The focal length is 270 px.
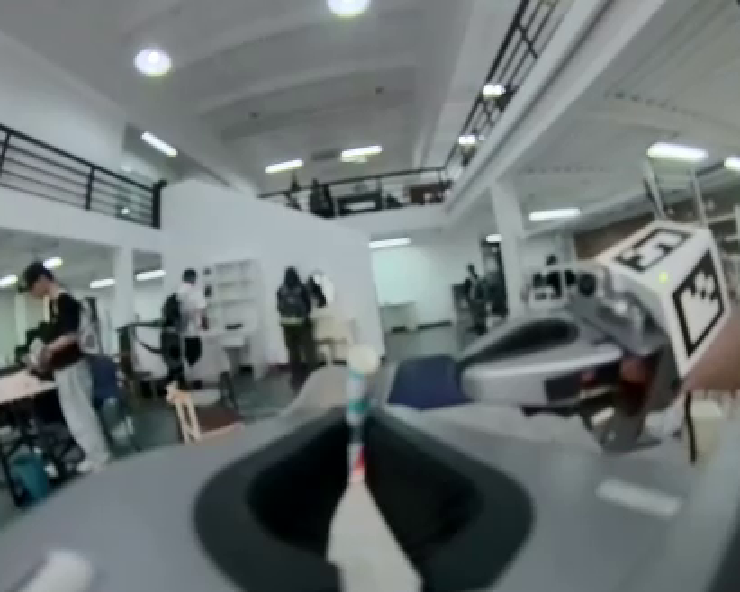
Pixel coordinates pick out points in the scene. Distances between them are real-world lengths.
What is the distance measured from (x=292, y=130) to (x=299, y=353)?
247.31 inches

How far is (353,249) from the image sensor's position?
4.26 m

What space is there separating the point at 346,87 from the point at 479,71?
304.9 cm

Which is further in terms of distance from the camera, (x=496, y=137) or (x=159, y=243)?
(x=159, y=243)

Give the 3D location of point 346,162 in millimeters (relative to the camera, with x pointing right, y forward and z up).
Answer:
(-767, 8576, 4564)

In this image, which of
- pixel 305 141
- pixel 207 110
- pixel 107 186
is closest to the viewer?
pixel 107 186

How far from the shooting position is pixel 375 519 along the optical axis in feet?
1.50

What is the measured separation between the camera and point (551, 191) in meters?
4.42

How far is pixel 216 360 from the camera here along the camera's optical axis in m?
2.25

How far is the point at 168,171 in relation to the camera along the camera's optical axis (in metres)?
6.04

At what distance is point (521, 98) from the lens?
193.5 cm

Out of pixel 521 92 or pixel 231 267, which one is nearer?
pixel 521 92

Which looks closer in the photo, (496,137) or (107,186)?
(496,137)

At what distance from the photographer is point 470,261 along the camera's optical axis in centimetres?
622.2

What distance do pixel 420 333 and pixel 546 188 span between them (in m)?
3.82

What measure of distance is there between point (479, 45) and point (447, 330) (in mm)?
5494

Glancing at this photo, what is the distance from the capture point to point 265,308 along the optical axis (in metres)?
4.23

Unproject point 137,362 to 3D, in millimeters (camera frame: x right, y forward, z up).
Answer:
(-3234, 3027, -1003)

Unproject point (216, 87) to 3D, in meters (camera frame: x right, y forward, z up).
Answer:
(-3.282, 4.360, 4.514)

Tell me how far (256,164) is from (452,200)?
6.67 metres

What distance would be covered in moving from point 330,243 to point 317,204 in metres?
2.23

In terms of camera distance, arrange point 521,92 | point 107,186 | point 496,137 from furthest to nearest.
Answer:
1. point 107,186
2. point 496,137
3. point 521,92

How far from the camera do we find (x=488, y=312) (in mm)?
6244
